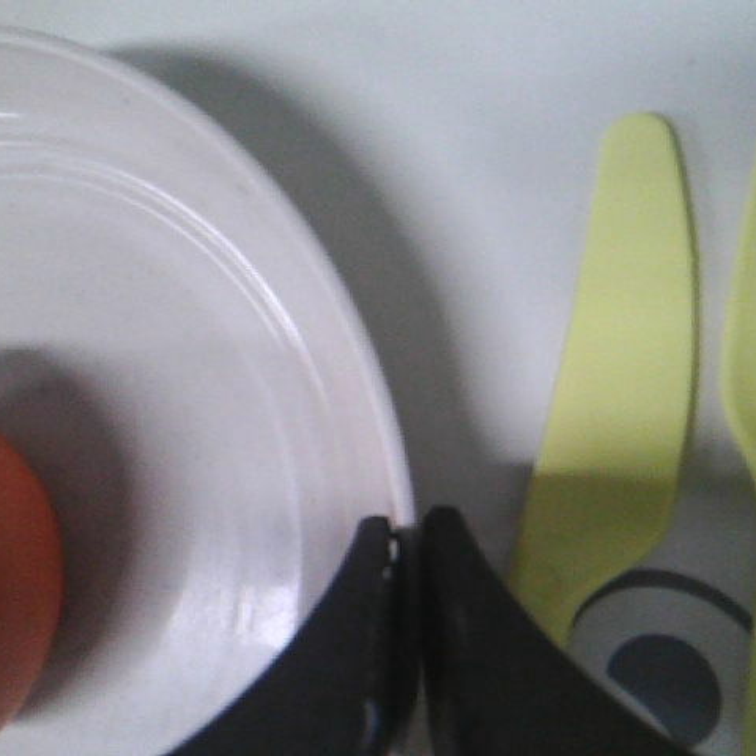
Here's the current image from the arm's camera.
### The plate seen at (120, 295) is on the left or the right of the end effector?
Left for the plate seen at (120, 295).

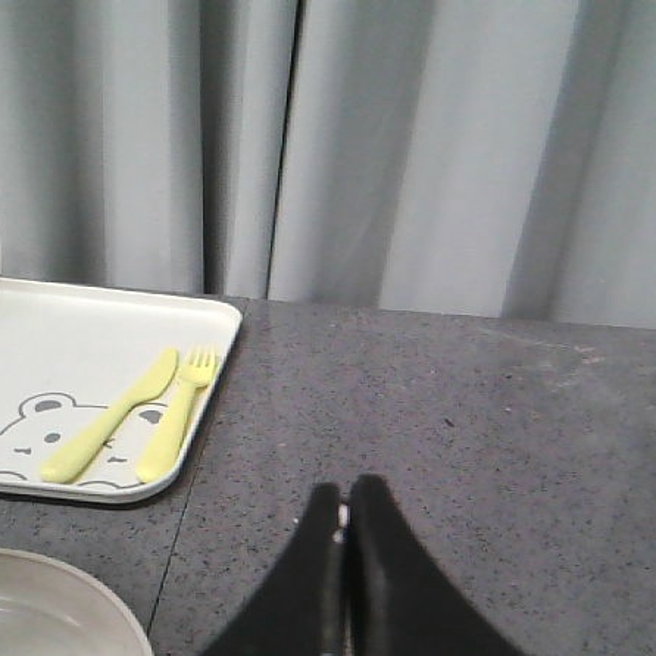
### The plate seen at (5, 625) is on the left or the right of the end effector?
Left for the plate seen at (5, 625).

